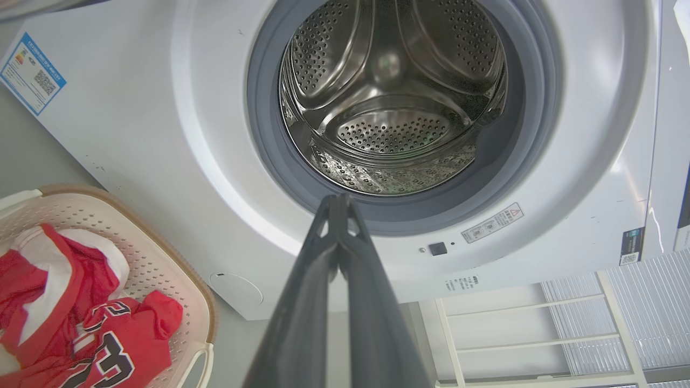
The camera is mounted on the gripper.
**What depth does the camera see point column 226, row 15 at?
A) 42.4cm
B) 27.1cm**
B)

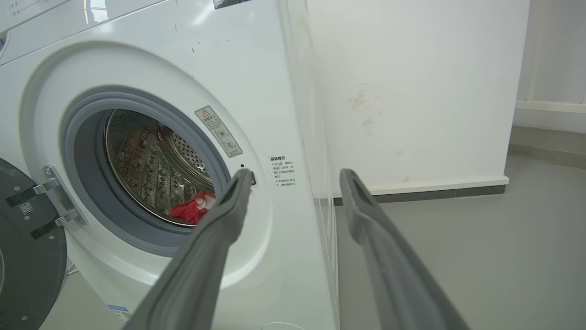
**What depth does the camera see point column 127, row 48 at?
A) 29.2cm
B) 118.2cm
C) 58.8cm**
A)

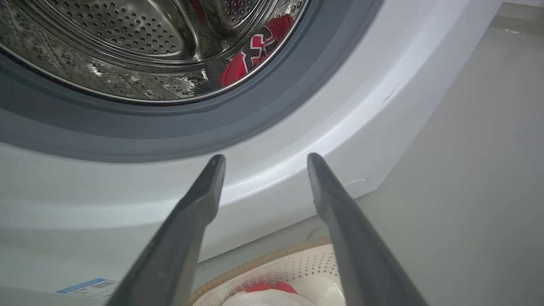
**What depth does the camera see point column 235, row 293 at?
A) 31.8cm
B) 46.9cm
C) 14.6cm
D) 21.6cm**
A)

